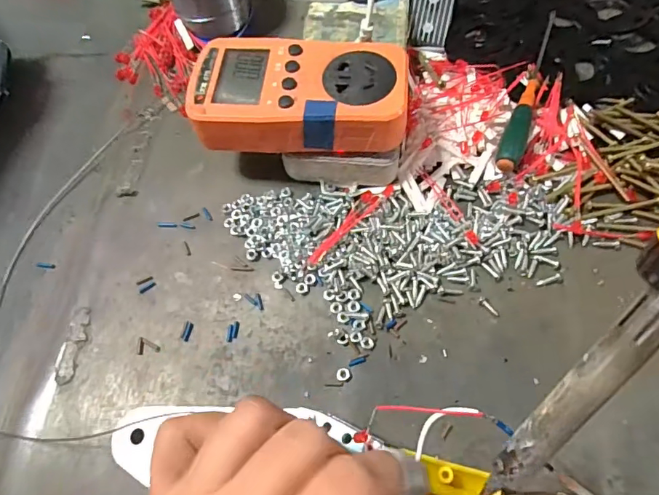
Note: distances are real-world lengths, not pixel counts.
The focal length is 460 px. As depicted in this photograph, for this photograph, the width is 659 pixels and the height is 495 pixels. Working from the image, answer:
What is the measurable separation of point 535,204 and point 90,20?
37.9 centimetres

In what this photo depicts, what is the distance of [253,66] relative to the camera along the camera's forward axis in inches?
10.98

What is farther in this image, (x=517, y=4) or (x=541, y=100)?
(x=517, y=4)

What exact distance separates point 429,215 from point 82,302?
0.221 metres

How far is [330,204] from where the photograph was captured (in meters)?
0.302

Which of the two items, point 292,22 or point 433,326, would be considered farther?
point 292,22

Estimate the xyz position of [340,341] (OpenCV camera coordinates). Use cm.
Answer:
(0.6, 5.4, 26.5)

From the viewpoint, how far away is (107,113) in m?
0.352

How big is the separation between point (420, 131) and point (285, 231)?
0.114 m

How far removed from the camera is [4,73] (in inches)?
13.91

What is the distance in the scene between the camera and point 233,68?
279 millimetres

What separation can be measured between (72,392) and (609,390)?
0.845ft

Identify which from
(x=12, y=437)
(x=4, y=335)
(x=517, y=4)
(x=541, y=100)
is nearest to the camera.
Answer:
(x=12, y=437)

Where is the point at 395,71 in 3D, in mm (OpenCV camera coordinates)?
(38, -101, 267)

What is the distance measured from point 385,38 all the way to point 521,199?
5.78 inches

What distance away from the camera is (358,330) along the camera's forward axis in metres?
0.267

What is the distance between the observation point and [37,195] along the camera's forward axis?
32.4 cm

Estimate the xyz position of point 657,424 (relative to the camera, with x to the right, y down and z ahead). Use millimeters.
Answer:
(170, 91, 240)

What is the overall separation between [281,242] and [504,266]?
0.138 metres

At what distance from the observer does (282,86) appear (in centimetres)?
26.7

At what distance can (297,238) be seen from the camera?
0.957ft

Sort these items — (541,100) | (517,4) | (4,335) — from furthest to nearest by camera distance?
1. (517,4)
2. (541,100)
3. (4,335)

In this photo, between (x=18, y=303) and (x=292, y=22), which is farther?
(x=292, y=22)
